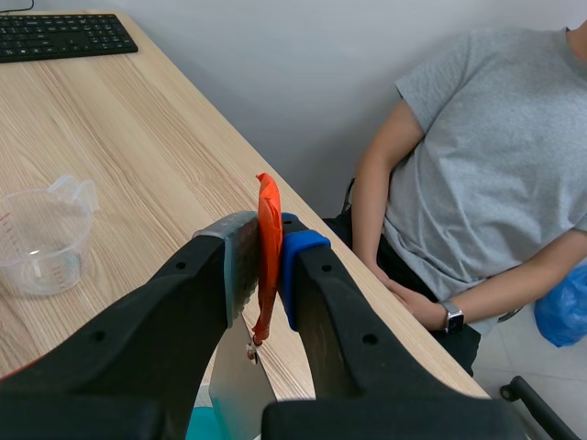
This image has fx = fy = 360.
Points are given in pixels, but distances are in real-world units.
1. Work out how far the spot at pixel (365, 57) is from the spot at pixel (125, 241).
~67.6cm
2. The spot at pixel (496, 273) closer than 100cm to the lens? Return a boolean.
true
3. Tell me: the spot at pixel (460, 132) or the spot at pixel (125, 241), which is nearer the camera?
the spot at pixel (125, 241)
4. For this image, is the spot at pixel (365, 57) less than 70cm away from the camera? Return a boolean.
false
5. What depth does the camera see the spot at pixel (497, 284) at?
~72.2cm
